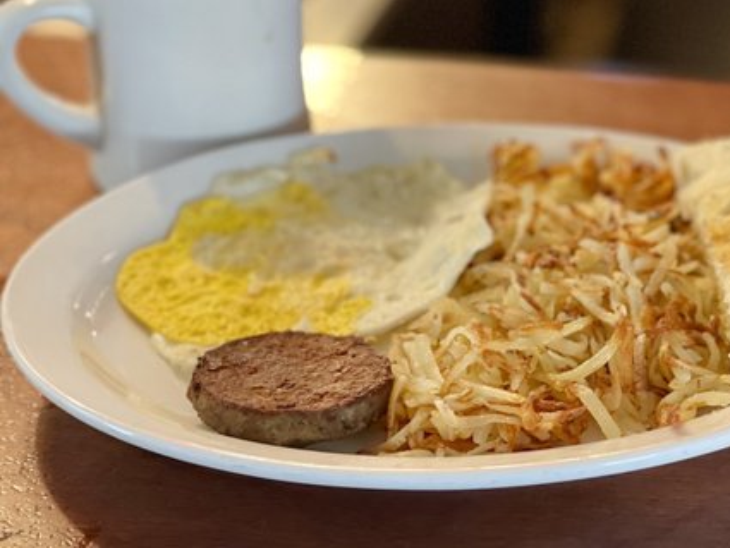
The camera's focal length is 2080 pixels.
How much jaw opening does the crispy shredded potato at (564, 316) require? About 9.0 centimeters across.
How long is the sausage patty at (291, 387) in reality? Probably 6.5 centimeters.
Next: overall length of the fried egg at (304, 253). Roughly 13.8 centimeters.
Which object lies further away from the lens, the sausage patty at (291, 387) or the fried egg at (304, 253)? The fried egg, by depth.
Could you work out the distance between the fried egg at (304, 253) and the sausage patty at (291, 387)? Looks like 10.8 centimeters.
